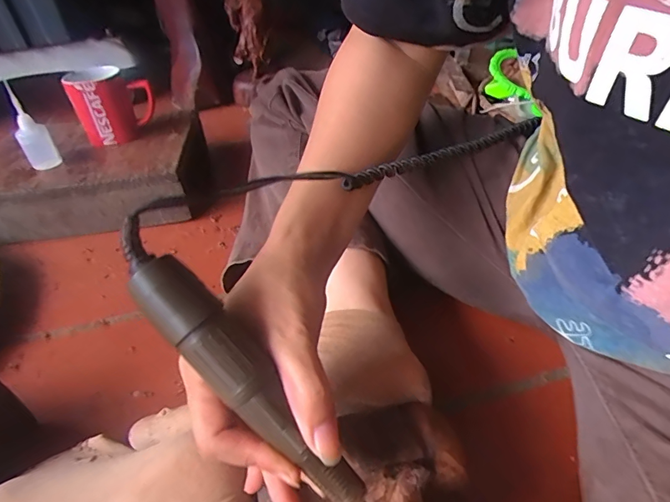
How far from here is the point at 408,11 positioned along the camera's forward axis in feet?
0.929

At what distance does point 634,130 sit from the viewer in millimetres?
184

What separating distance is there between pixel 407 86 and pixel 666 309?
0.715 ft

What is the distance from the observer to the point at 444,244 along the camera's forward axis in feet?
1.258

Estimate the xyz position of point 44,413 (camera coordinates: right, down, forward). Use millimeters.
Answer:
(-244, 137, 372)

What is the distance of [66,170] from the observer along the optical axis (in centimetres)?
57.8

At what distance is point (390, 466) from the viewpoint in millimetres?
242

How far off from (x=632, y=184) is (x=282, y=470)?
20.1cm

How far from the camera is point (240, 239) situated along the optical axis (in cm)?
46.5

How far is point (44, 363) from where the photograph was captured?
430 millimetres

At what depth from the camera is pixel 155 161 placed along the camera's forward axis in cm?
57.2

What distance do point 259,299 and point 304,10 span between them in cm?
124.3

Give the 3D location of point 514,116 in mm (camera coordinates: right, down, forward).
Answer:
(287, -216, 705)

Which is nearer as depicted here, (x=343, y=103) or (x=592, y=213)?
(x=592, y=213)

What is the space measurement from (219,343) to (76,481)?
172 mm

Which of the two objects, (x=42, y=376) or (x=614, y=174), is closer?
(x=614, y=174)

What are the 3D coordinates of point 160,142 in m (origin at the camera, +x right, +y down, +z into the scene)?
(-0.247, -0.153, 0.623)

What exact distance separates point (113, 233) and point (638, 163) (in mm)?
557

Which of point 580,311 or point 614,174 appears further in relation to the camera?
point 580,311

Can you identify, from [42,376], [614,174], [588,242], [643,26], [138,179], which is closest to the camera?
[643,26]

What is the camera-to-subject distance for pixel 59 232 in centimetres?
58.1

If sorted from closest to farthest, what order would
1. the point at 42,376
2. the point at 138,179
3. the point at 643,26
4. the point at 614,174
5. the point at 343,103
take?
the point at 643,26 → the point at 614,174 → the point at 343,103 → the point at 42,376 → the point at 138,179

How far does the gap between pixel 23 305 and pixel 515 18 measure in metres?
0.527
